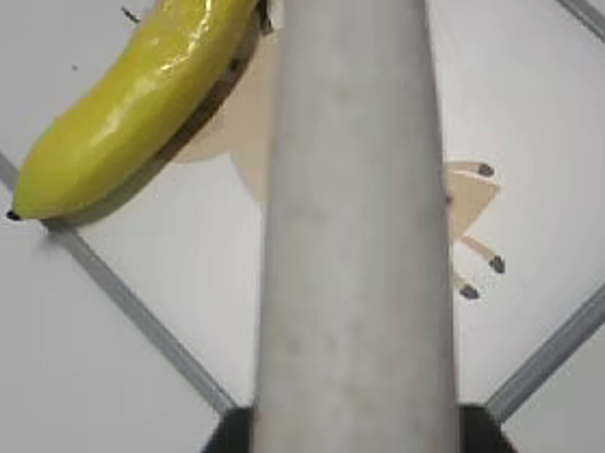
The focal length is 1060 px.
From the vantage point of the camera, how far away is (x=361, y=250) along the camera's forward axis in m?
0.095

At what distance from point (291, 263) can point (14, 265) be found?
1.260 ft

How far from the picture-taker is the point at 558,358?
40.5 centimetres

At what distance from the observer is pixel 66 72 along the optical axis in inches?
18.50

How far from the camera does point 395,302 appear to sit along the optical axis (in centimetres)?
9.4

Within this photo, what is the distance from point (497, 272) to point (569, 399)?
5.7cm

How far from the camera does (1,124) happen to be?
472 mm

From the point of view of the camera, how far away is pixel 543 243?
41.2cm

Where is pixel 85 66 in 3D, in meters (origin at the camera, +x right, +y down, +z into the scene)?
(-0.093, -0.069, 0.468)

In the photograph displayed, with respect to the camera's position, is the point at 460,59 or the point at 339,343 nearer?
the point at 339,343

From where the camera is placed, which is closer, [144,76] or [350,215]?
[350,215]

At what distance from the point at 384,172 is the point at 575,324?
12.71 inches

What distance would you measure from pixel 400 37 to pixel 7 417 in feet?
1.254

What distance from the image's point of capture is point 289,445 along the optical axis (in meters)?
0.091

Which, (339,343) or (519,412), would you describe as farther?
(519,412)

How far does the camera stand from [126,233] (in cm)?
45.0

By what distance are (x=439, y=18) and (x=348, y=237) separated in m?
0.357

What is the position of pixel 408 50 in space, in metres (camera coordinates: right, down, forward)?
(0.011, -0.017, 0.105)

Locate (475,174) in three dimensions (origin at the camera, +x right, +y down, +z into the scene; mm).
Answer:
(69, -21, 423)

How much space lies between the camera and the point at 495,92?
427mm

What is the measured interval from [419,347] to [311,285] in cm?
1.1
